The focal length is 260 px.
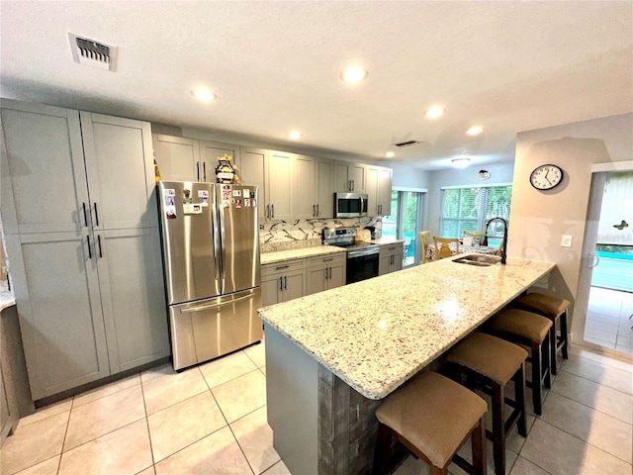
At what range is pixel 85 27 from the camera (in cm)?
117

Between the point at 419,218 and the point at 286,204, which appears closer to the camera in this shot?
the point at 286,204

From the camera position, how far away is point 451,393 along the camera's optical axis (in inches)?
46.6

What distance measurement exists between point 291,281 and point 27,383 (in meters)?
2.34

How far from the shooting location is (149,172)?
2.23 metres

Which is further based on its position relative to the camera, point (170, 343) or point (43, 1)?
point (170, 343)

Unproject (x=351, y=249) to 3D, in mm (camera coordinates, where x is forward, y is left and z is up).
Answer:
(3893, -535, -188)

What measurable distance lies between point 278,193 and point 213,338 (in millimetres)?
1849

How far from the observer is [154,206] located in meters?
2.28

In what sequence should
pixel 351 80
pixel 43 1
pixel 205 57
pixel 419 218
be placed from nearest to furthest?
pixel 43 1
pixel 205 57
pixel 351 80
pixel 419 218

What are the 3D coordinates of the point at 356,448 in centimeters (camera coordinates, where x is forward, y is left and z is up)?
(132, -21, -109)

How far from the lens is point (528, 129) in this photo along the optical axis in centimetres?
274

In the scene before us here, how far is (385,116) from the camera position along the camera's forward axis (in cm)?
238

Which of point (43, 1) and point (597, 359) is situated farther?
point (597, 359)

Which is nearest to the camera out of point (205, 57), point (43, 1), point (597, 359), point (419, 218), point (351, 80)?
point (43, 1)

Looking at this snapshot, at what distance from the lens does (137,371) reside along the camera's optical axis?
238cm

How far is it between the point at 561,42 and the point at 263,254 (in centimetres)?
312

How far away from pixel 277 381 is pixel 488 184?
557 cm

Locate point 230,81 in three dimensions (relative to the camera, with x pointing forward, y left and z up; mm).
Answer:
(1709, 572, 1041)

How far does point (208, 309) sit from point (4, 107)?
1979 mm

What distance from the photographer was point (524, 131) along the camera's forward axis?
2793 mm

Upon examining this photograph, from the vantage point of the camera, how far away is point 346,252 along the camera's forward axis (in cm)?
382

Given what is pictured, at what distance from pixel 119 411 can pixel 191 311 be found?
2.74 ft
